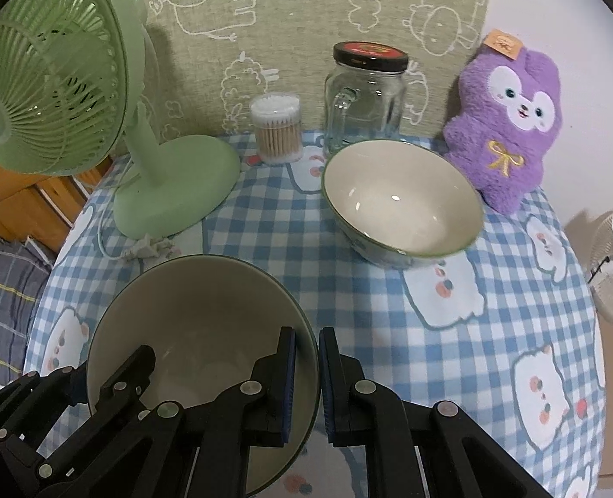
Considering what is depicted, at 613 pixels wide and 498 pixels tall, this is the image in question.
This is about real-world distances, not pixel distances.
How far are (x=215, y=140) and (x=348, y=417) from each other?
1.095ft

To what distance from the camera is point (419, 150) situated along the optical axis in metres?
0.214

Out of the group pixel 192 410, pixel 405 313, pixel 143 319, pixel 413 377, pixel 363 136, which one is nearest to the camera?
pixel 192 410

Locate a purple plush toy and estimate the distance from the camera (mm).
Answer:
(511, 127), 194 mm

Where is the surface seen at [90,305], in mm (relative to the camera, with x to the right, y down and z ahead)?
(-225, 53, 204)

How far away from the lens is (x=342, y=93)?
213 millimetres

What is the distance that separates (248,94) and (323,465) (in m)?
0.392

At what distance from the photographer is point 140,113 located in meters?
0.194

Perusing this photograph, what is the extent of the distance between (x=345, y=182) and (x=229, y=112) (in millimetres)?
219

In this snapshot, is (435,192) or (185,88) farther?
(185,88)

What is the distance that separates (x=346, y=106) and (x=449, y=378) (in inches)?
9.72

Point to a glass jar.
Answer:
(366, 97)

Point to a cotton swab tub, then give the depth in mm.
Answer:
(277, 129), 262 mm

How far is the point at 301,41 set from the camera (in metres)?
0.237

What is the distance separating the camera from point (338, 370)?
0.284 feet

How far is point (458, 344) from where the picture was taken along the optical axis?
0.181 metres

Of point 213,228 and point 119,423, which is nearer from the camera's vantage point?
point 119,423

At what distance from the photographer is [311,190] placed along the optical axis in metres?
0.277

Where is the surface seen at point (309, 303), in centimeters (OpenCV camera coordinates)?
(0.2, 4.3, 20.7)

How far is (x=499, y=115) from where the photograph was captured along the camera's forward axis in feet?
0.647
